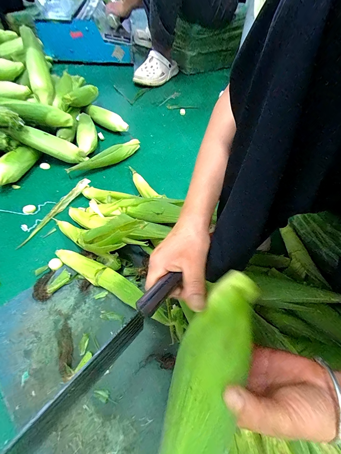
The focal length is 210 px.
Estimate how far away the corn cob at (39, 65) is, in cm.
64.5
